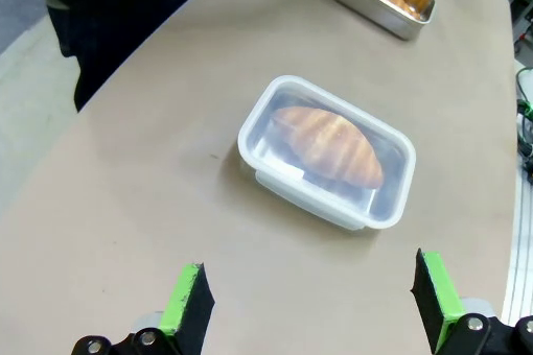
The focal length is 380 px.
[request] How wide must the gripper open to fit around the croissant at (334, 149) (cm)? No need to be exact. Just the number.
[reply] 7
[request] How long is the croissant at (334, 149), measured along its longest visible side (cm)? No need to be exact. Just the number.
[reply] 13
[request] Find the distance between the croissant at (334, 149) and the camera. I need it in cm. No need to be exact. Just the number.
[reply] 42
